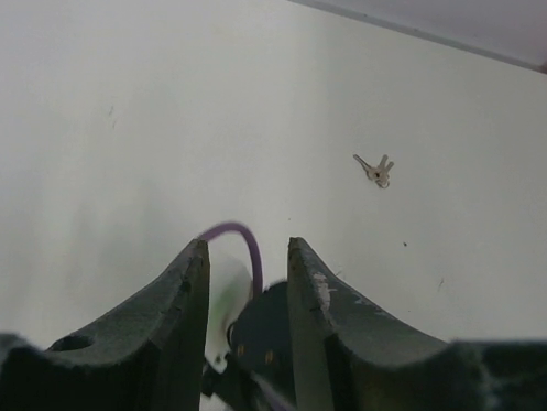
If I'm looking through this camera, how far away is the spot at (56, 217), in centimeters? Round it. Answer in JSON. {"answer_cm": 45}
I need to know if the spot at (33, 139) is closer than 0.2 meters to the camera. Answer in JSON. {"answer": false}
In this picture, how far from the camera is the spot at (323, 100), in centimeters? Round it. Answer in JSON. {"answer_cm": 63}
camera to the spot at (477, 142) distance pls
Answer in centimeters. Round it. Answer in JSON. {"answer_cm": 70}
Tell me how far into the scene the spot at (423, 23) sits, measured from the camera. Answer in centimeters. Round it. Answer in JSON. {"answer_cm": 76}
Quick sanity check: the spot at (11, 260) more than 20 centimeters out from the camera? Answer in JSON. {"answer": true}
